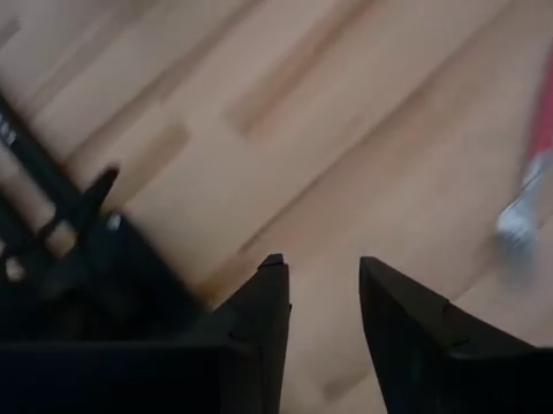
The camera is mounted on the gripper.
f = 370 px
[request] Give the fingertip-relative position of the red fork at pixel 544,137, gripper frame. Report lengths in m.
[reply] Right 0.170m, up 0.014m, forward 0.177m.
